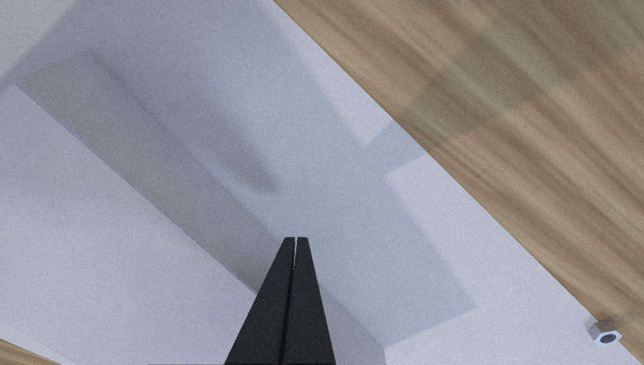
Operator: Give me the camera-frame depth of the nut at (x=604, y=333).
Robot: 206 mm.
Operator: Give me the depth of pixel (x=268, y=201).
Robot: 169 mm.
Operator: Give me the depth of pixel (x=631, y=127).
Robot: 149 mm.
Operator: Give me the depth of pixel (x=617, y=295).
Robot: 200 mm.
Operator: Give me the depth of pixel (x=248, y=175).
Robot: 162 mm.
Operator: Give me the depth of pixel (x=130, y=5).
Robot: 126 mm.
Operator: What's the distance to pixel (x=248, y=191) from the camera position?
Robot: 166 mm.
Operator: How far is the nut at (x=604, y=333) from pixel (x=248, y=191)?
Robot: 209 mm.
